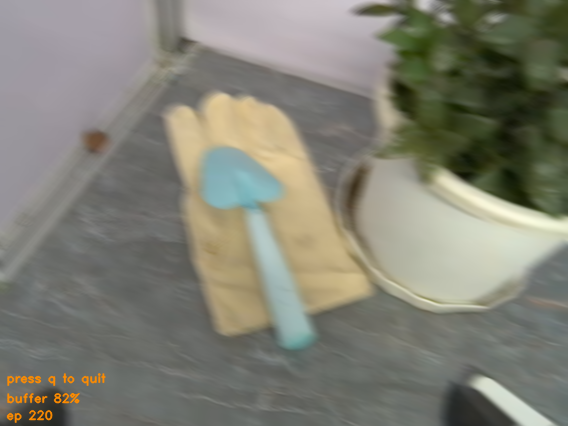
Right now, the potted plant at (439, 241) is 20.0cm from the gripper tips.
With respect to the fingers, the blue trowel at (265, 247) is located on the right.
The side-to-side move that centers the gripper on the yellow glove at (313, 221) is 5.9cm to the right.
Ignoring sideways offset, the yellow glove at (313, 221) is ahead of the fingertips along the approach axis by 24.1cm.
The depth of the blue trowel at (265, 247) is 31.1cm.
